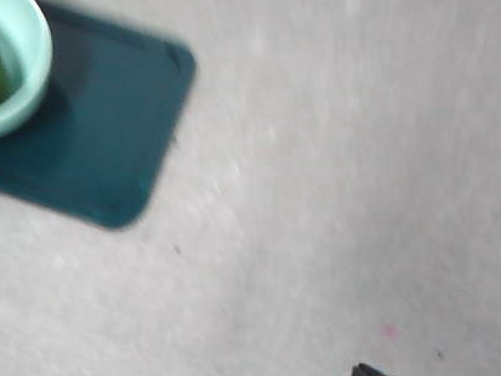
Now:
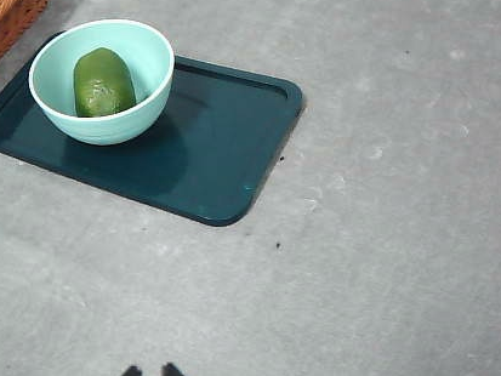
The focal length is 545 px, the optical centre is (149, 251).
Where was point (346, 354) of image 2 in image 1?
[242, 363]
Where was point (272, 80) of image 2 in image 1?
[162, 41]
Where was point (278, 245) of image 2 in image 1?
[177, 250]
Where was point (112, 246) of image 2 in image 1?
[3, 261]
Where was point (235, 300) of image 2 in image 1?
[138, 315]
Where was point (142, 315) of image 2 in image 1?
[45, 340]
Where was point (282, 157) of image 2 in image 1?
[176, 141]
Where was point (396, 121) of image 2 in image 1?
[290, 94]
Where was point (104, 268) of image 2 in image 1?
out of view
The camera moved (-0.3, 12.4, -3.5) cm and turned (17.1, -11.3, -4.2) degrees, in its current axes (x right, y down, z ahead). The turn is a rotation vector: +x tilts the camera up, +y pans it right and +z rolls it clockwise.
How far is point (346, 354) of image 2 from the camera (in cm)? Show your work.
Match in image 1: (242, 363)
Lens distortion: small
Corrected for the turn = (242, 363) rotated by (-17.1, 11.3, 4.2) degrees = (361, 575)
Shift in y = 575 − 354 = 221 px
Pixels from centre = 575 − 251 = 324 px
Depth = (focal length × move down − pixels from centre × move ahead) / shift = (545 × 12.4 − 324 × (-3.5)) / 221 = (6758 − (-1134)) / 221 = 7892 / 221 = 35.7 cm
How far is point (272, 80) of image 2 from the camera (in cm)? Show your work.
Match in image 1: (162, 41)
Lens distortion: small
Corrected for the turn = (162, 41) rotated by (-17.1, 11.3, 4.2) degrees = (277, 216)
Shift in y = 216 − 80 = 136 px
Pixels from centre = 216 − 251 = -35 px
Depth = (focal length × move down − pixels from centre × move ahead) / shift = (545 × 12.4 − (-35) × (-3.5)) / 136 = (6758 − 122.5) / 136 = 6635.5 / 136 = 48.8 cm
